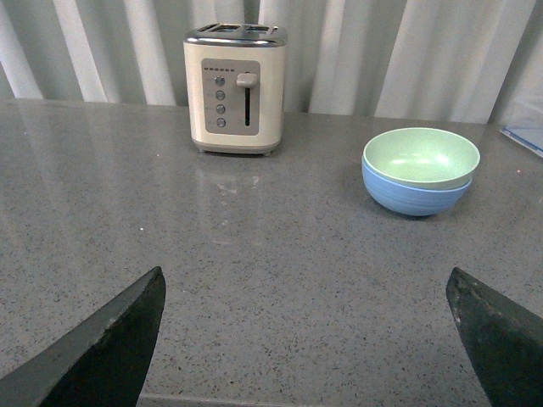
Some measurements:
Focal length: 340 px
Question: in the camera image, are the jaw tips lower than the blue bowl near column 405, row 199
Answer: yes

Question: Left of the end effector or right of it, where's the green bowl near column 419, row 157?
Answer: right

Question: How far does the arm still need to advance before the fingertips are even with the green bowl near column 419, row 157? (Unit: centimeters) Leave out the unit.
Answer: 36.9

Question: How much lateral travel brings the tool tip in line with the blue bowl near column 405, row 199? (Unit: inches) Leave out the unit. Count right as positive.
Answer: 5.8

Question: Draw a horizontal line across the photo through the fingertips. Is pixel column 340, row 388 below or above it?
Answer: below

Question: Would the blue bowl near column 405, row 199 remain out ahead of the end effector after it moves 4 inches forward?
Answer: yes

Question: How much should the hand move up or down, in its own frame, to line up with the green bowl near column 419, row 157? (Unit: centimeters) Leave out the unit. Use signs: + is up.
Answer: -10.5

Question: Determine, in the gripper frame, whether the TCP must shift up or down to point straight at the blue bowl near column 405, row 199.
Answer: down

